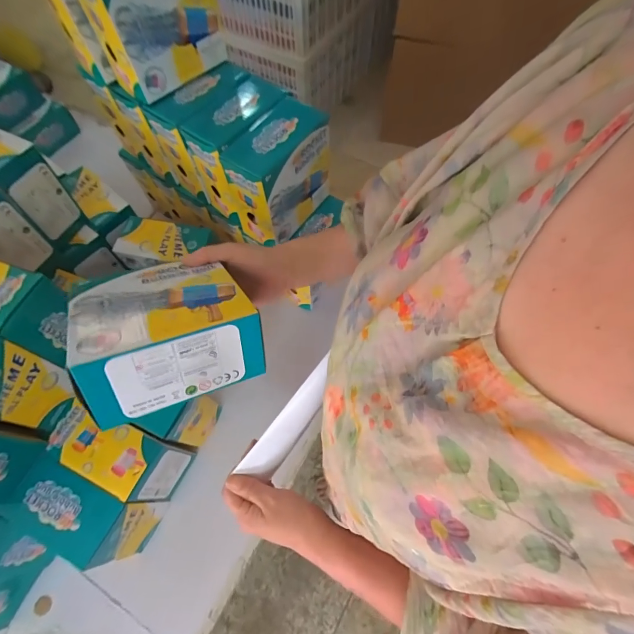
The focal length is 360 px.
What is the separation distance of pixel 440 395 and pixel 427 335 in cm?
4.3

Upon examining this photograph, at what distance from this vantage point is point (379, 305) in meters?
0.279

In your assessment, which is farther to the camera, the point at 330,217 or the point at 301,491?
the point at 301,491

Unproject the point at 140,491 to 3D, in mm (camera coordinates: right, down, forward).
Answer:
(-243, 240, 493)

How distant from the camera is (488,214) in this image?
0.722 feet

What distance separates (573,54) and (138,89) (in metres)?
0.569

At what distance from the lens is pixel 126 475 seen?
1.556 ft

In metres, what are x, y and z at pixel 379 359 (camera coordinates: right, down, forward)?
(0.046, 0.032, 0.267)

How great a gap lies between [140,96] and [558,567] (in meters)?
0.703

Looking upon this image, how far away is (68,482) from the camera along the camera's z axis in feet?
1.559

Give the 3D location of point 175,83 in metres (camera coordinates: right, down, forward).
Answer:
(-0.220, -0.364, 0.559)

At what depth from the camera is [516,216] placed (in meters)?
0.198

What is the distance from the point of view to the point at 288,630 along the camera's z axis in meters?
1.131

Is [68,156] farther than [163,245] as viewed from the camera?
Yes

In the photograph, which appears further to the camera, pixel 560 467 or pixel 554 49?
pixel 554 49

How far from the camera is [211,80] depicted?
577 millimetres

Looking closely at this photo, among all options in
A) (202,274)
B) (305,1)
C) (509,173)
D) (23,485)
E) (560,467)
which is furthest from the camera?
(305,1)

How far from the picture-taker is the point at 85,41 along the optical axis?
0.519 metres

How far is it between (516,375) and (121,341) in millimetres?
297

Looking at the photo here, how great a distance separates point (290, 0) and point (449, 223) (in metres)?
1.907

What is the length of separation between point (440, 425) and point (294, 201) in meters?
0.468

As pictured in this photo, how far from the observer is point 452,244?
0.775 feet

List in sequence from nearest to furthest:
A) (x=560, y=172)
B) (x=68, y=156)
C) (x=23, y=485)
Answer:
1. (x=560, y=172)
2. (x=23, y=485)
3. (x=68, y=156)
